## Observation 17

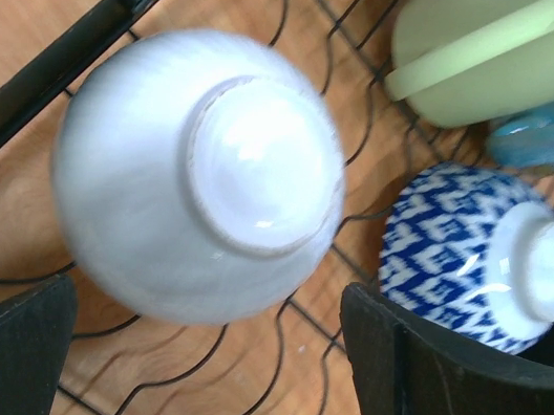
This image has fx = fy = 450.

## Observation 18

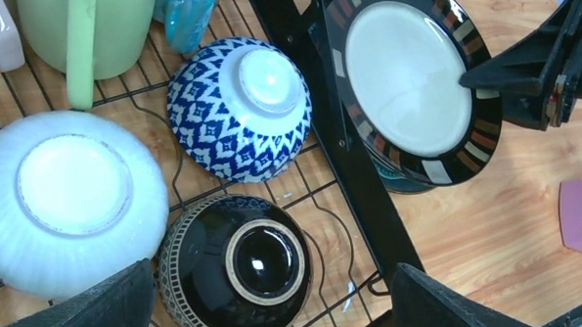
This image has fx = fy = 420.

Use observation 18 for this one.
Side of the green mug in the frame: left.
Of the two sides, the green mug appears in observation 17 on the right.
